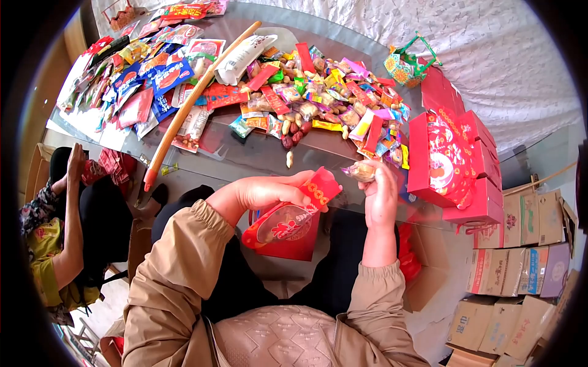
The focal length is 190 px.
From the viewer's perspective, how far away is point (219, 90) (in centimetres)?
40.0

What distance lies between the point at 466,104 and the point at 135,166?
1872mm

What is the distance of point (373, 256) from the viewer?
1.096 feet

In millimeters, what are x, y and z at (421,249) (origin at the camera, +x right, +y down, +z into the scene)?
(610, 329, 815)

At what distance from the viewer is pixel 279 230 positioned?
322 mm

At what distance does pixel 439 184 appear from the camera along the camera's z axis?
1.531ft

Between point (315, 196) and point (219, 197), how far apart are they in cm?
14.9

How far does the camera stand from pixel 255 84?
40.1 centimetres

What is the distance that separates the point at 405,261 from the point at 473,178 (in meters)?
0.558

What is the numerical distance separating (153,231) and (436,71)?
52.34 inches

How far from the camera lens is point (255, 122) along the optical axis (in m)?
0.404

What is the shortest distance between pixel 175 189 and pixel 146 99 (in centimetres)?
56.0

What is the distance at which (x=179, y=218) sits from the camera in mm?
239

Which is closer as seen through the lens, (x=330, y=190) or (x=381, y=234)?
(x=330, y=190)

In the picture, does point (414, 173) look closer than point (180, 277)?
No

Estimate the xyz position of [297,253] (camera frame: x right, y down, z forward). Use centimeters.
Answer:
(-2.3, 22.0, 59.5)

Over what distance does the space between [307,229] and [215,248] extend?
0.399 metres

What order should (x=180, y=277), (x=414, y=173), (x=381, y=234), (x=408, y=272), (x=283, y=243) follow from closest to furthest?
(x=180, y=277) < (x=381, y=234) < (x=414, y=173) < (x=283, y=243) < (x=408, y=272)

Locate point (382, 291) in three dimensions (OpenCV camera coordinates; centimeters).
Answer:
(14.8, 20.1, 30.0)

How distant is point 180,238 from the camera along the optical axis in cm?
22.2

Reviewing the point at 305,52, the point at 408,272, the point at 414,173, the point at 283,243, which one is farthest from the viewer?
the point at 408,272

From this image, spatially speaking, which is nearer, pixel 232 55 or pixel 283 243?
pixel 232 55

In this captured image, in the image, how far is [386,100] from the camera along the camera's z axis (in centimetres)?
53.6
